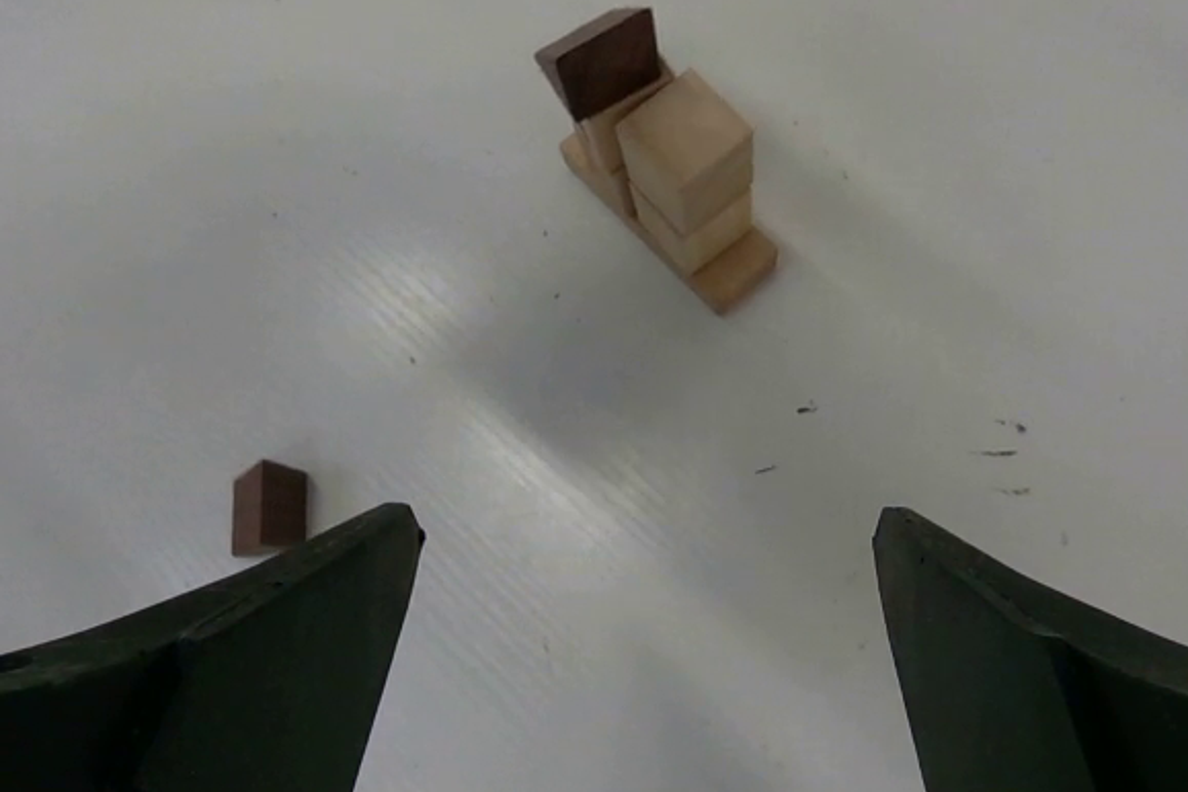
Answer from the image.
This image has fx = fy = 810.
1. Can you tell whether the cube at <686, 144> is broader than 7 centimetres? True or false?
False
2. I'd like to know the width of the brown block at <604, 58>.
About 3.1 centimetres
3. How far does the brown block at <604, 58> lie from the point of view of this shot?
About 22.1 centimetres
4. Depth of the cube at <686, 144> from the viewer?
About 23.4 centimetres
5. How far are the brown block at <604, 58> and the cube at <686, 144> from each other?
About 3.3 centimetres
